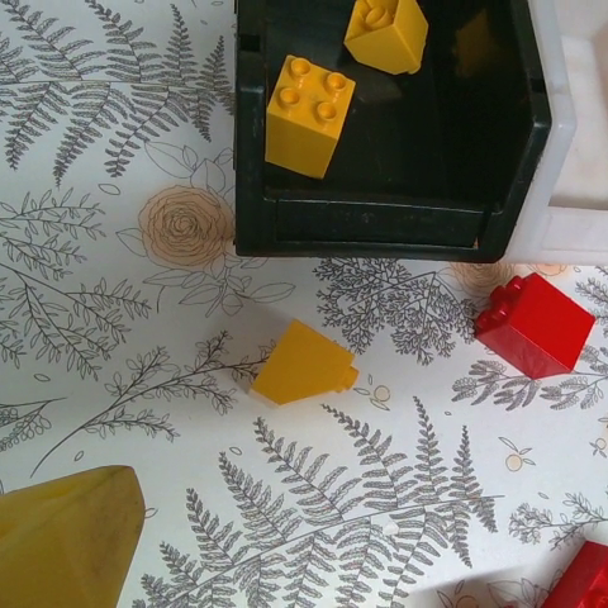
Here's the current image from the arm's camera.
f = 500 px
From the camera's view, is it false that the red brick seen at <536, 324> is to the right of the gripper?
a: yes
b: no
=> b: no
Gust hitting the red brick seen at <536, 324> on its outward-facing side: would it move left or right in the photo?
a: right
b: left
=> b: left
